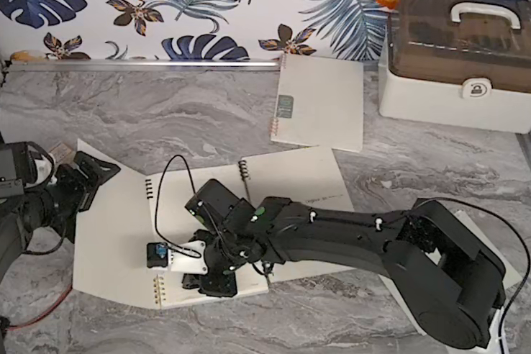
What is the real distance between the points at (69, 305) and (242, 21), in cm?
67.4
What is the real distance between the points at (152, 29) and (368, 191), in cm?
58.5
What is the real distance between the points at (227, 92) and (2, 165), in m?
0.575
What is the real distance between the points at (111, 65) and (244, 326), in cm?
69.9
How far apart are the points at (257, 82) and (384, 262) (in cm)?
73.0
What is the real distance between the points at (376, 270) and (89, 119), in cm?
75.0
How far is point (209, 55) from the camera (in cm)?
126.9
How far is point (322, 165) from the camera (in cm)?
106.5
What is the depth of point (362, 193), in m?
1.028
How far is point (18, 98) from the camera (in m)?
1.186
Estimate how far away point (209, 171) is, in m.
1.049
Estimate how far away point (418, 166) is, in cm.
106.7
